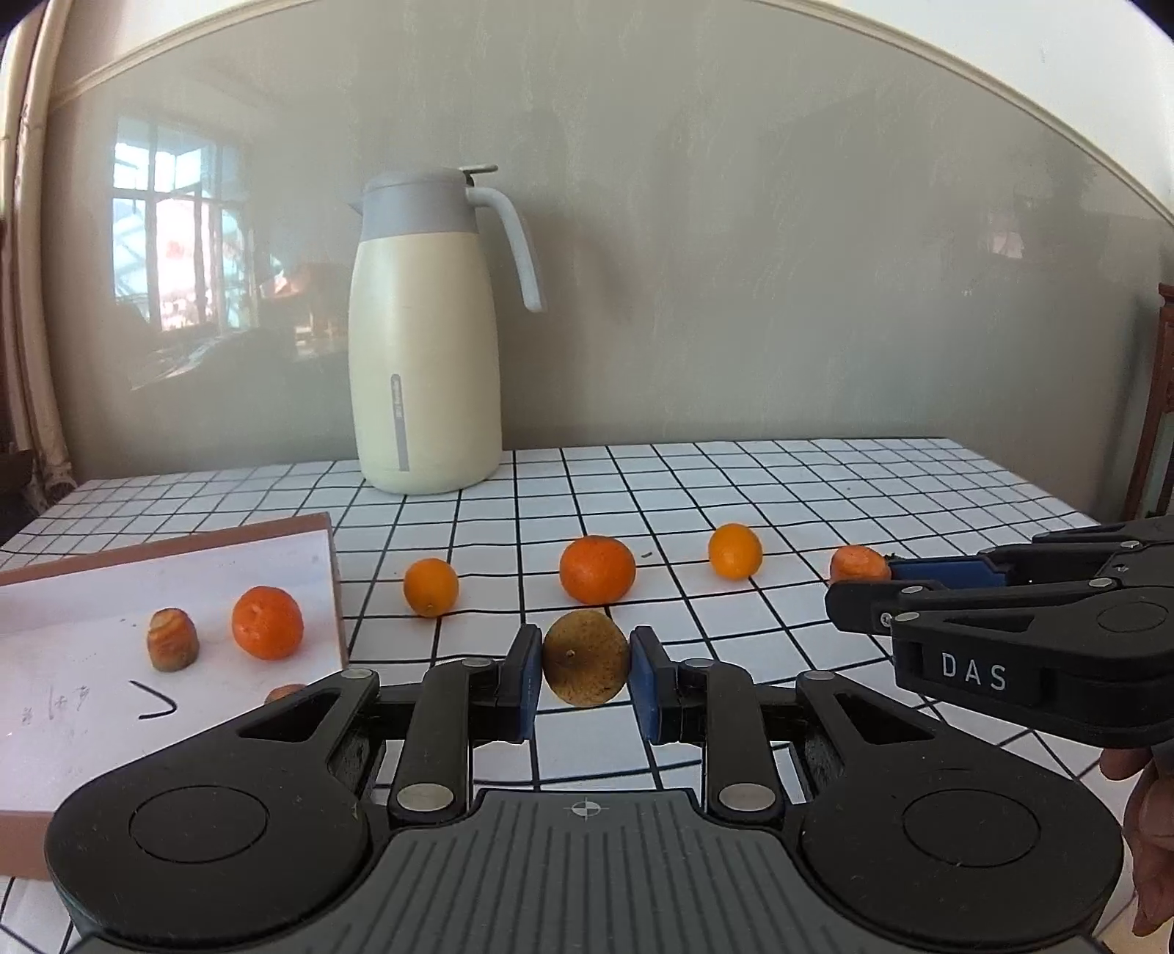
Question: With respect to the small orange fruit at <430, 581>, where is the small brownish round fruit at <585, 647> in depth from the camera: closer or farther?
Answer: closer

Question: Is the 2 cm opening of the gripper too small for the small orange fruit at <430, 581>?
Answer: yes

